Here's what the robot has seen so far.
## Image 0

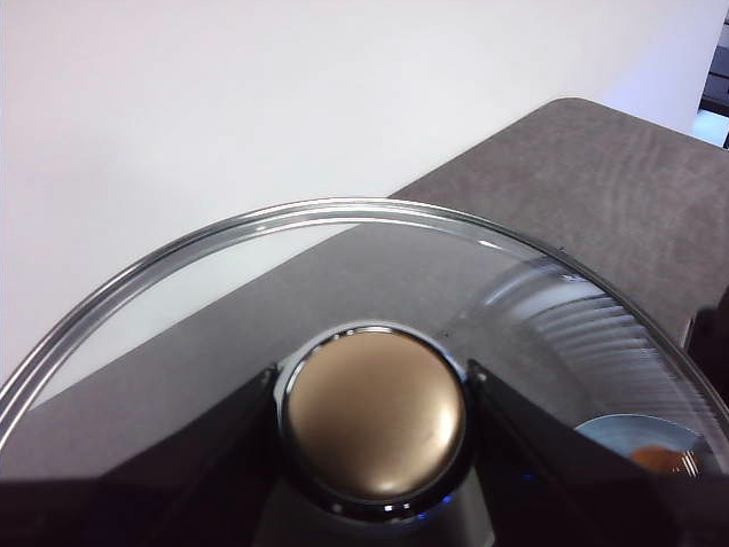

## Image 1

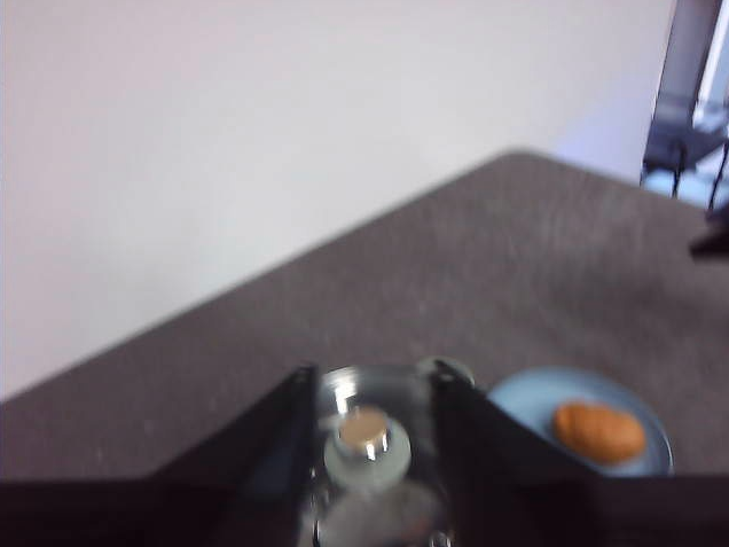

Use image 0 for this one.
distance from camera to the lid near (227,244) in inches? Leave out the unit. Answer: 8.0
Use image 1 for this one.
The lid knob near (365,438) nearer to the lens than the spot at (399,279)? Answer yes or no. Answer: Yes.
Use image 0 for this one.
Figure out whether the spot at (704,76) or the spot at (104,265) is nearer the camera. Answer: spot at (104,265)
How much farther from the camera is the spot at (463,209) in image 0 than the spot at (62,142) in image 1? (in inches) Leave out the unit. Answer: 8.1
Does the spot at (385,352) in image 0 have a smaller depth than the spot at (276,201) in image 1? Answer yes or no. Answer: Yes.
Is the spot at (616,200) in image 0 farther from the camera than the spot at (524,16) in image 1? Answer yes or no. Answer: No.
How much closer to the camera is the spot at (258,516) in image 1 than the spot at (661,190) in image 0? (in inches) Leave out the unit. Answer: 28.7
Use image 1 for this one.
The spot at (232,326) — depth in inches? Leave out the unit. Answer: 32.2
